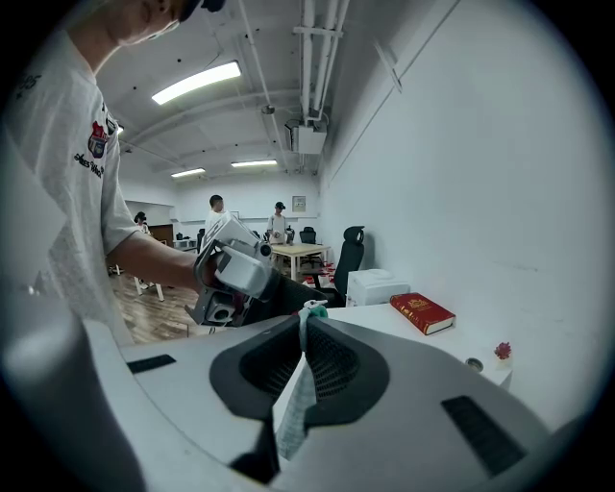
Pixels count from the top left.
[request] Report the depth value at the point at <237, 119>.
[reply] Roughly 2.4 m.
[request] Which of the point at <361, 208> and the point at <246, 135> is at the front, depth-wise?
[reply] The point at <361, 208>.
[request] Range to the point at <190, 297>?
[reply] Roughly 2.1 m.
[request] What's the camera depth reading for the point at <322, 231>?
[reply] Roughly 4.3 m.
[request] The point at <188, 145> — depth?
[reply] Roughly 2.9 m.
